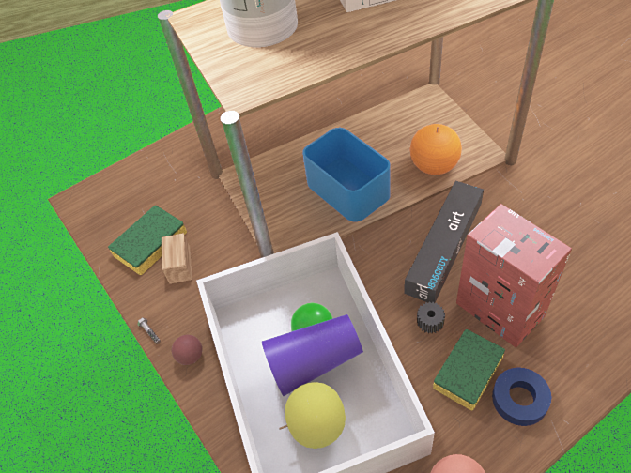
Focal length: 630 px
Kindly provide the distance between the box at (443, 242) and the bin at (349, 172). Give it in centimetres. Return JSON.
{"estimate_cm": 21.5}
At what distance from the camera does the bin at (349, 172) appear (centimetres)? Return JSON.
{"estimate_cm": 101.3}
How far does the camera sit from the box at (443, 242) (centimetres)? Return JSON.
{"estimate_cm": 87.8}
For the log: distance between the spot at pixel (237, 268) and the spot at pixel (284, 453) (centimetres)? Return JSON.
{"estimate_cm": 24.3}
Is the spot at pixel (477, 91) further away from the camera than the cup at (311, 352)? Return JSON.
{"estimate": true}
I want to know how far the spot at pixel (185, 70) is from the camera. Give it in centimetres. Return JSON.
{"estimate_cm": 86.8}
